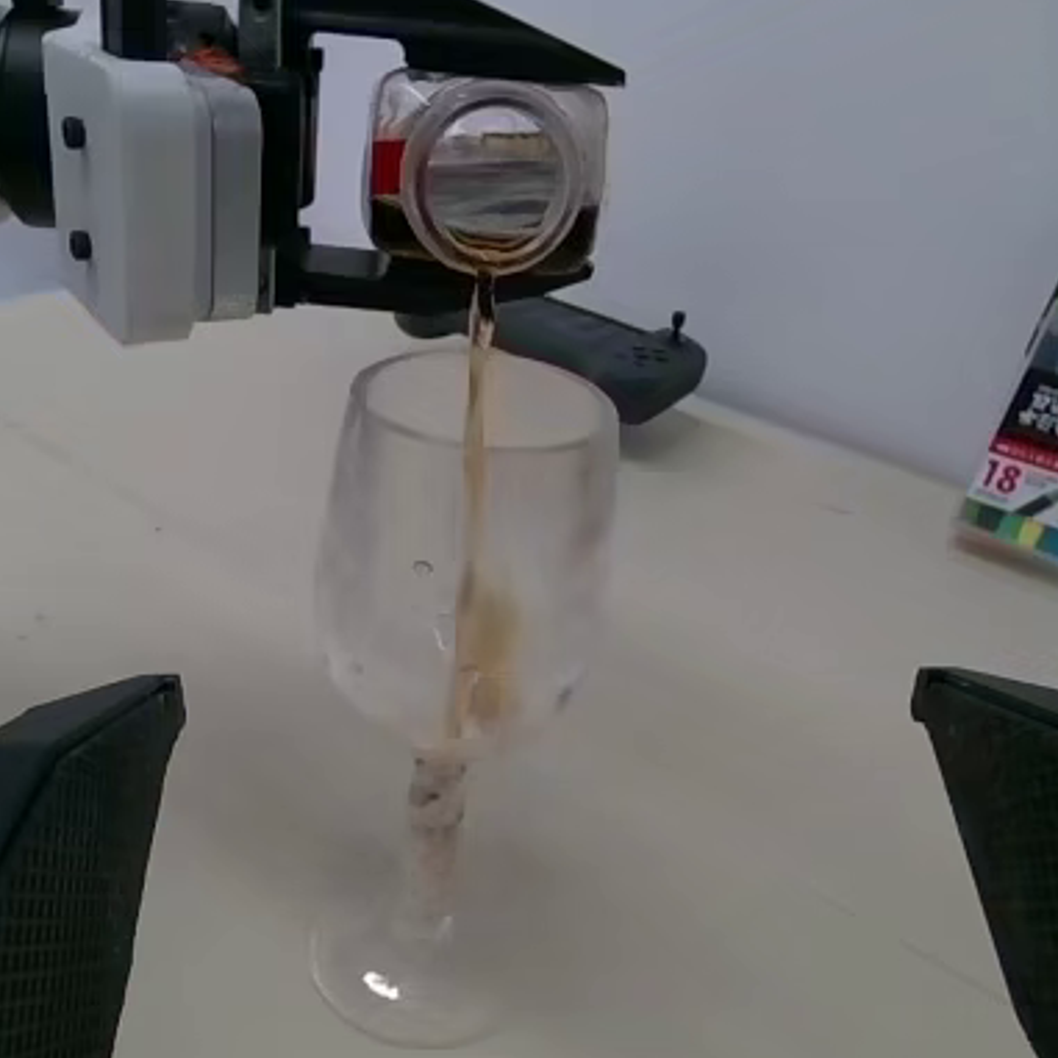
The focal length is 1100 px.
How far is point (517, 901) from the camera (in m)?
0.339
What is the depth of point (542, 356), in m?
0.653
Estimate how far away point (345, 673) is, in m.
0.246
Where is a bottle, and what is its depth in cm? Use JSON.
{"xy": [484, 181], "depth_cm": 23.3}
